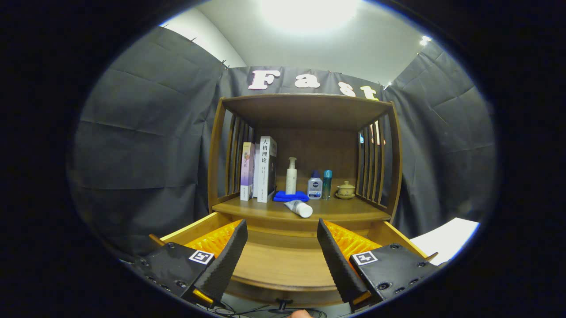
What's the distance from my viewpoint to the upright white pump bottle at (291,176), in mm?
~598 mm.

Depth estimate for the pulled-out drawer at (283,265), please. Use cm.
~27.2 cm.

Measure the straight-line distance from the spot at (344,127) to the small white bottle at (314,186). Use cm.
~35.2 cm.

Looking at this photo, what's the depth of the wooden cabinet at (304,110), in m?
~0.484 m.

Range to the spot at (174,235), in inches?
~7.8 in.

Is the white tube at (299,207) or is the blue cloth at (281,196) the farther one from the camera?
The blue cloth.

